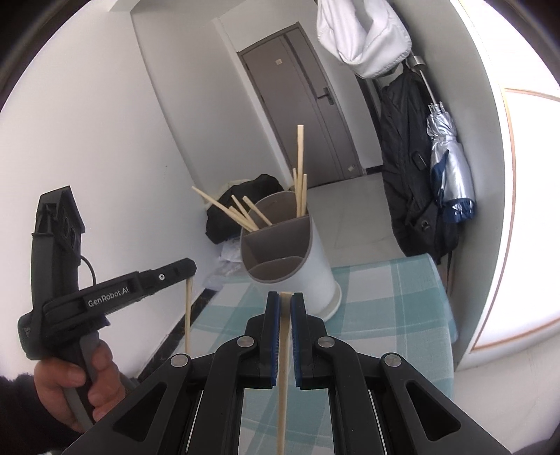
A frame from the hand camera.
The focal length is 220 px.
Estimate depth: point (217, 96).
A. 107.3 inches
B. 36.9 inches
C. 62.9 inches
C
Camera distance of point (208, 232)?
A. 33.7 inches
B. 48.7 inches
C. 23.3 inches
B
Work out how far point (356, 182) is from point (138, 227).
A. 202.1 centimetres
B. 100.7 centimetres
A
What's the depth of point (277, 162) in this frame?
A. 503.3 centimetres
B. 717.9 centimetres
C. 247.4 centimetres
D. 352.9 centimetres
C
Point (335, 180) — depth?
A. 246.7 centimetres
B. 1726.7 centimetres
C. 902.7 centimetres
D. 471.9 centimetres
A
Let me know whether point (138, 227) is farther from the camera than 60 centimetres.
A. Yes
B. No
A
